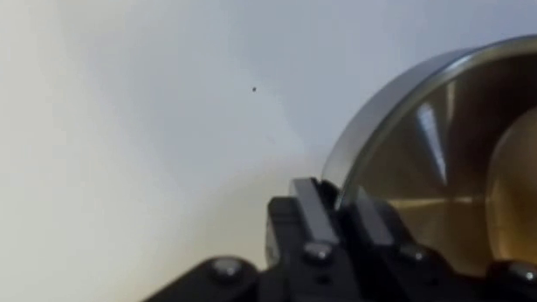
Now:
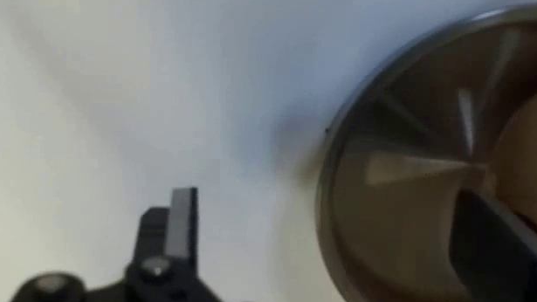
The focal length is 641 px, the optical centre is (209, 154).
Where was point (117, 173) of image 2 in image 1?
[84, 81]
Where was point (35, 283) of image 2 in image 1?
on the gripper
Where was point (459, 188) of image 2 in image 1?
moved
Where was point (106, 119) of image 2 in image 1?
[88, 36]
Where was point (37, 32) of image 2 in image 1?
out of view
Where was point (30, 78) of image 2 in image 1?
out of view
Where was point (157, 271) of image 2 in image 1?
on the gripper
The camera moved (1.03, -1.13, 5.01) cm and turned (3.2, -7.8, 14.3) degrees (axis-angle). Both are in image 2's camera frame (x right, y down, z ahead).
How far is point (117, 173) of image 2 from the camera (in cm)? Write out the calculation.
Match in image 1: (84, 81)
Lens distortion: small
With the camera's turn undone = (84, 81) rotated by (-3.2, 7.8, -14.3) degrees = (163, 139)
Disparity in x = 163 - 117 = 46 px
Pixels from centre = 163 - 209 = -46 px
Depth = (focal length · move right - pixels from centre · move ahead) / disparity = (641 · 1.03 - (-46) · 5.01) / 46 = (660.23 - (-230.46)) / 46 = 890.69 / 46 = 19.4 cm
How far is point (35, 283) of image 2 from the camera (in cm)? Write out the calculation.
Match in image 1: it moves with the camera, so can't triangulate
Depth ≈ 11.1 cm
